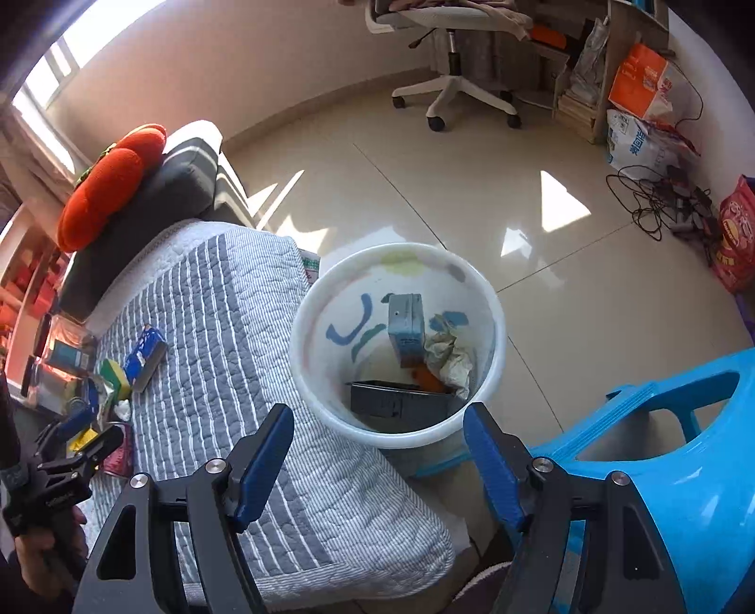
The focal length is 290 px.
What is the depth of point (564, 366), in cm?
48.4
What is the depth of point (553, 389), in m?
0.472
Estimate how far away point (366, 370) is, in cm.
38.7
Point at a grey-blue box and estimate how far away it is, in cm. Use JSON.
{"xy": [405, 308], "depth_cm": 31.4}
